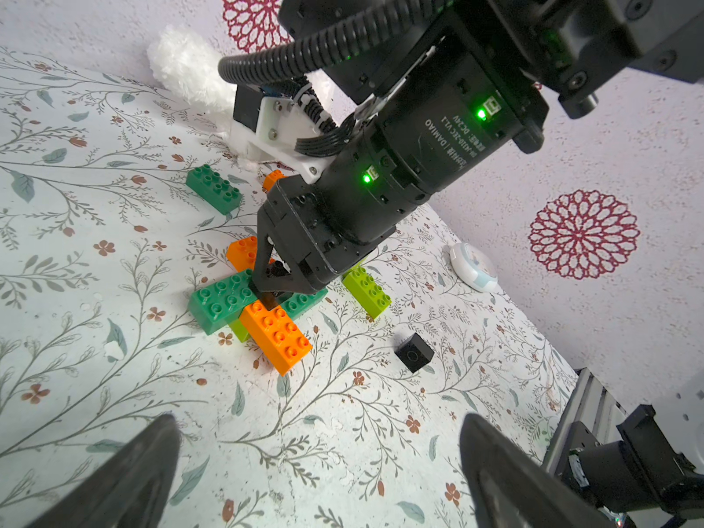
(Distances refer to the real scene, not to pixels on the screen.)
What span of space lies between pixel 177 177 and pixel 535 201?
0.722m

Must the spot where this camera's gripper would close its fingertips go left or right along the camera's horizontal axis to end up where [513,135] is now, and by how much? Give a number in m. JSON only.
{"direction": "right", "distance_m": 0.076}

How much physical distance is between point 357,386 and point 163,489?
246 millimetres

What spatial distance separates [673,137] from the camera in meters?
0.566

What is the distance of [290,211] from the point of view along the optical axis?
173mm

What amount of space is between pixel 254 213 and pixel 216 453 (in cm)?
26.6

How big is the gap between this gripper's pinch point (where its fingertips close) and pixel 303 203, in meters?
0.121

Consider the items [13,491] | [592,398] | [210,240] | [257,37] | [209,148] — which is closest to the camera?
[13,491]

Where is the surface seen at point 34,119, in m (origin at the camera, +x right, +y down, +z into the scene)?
(-0.348, -0.148, 0.288)

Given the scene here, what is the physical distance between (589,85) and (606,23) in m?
0.020

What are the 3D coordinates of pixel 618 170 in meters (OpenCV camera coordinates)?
(0.505, -0.167, 0.615)

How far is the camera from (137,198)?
0.300 meters

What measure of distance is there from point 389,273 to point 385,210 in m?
0.319

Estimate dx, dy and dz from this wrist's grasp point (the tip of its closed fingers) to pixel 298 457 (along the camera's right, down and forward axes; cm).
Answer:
(-3.5, 9.8, 14.4)

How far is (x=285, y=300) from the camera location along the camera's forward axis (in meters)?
0.265

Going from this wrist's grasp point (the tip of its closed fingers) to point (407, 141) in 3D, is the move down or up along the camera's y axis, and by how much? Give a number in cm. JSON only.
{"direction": "up", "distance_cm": 10.5}

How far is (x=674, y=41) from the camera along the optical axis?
10.9 cm

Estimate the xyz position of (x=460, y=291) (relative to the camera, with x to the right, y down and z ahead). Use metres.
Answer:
(0.198, 0.048, 0.575)

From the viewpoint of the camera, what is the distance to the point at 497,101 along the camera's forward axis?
12.3 centimetres

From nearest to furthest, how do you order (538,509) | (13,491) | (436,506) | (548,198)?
(538,509) < (13,491) < (436,506) < (548,198)

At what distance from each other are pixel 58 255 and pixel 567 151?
32.90 inches

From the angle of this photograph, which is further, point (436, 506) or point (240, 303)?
point (436, 506)

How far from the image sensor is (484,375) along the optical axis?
450 mm

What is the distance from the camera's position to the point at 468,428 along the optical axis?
0.095m

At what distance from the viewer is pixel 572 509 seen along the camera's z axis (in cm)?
6.3

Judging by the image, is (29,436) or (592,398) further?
(592,398)

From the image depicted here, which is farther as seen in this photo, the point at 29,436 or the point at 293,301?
the point at 293,301
